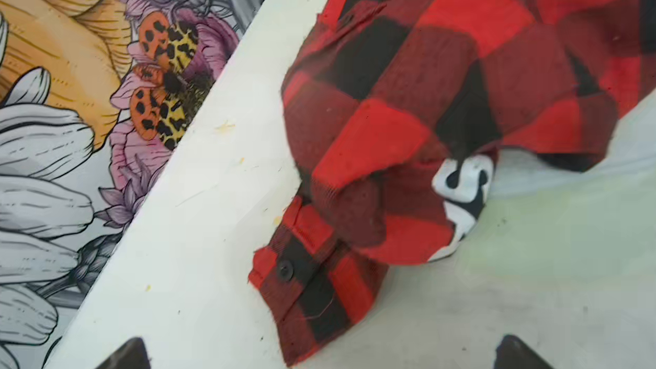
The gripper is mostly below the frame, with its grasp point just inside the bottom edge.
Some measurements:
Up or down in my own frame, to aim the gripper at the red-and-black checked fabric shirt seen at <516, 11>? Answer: up
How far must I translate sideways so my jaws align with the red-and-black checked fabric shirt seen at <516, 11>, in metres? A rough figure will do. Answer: 0.08 m right
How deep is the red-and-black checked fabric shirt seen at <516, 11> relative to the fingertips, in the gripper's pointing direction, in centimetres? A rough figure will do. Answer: approx. 10 cm
